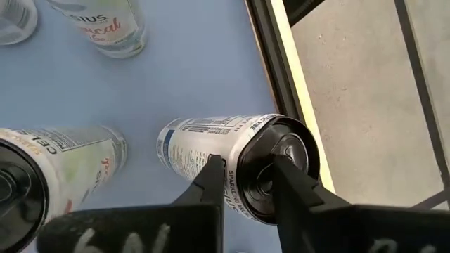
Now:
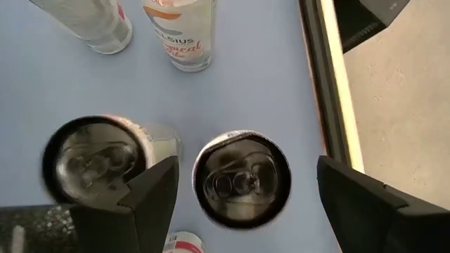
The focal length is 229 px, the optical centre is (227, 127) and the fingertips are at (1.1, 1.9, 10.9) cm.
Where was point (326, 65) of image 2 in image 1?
[272, 31]
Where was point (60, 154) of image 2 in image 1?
out of view
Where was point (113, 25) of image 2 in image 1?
[0, 5]
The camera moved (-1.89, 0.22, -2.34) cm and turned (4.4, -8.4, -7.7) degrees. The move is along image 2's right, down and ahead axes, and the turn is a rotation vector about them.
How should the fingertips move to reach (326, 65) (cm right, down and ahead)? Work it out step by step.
Match in image 1: (272, 31)
Lens distortion: small
Corrected for the turn = (272, 31) rotated by (-4.4, 8.4, 7.7) degrees = (318, 57)
Disparity in x = 318 - 326 = -8 px, too small to triangulate
Estimated depth ≈ 27.5 cm
Right of the camera ≈ 12.0 cm
Down from the camera ≈ -7.6 cm
Offset = (right, down, depth) - fingertips = (12.0, -7.6, 27.5) - (1.1, 1.9, 10.9) = (10.9, -9.5, 16.6) cm
Between the fingers? no
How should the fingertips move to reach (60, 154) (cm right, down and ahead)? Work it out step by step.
Match in image 1: out of view, so can't triangulate
Estimated depth ≈ 11.9 cm
Right of the camera ≈ -8.9 cm
Down from the camera ≈ 1.5 cm
Offset = (right, down, depth) - fingertips = (-8.9, 1.5, 11.9) - (1.1, 1.9, 10.9) = (-10.0, -0.4, 1.0) cm
Between the fingers? no
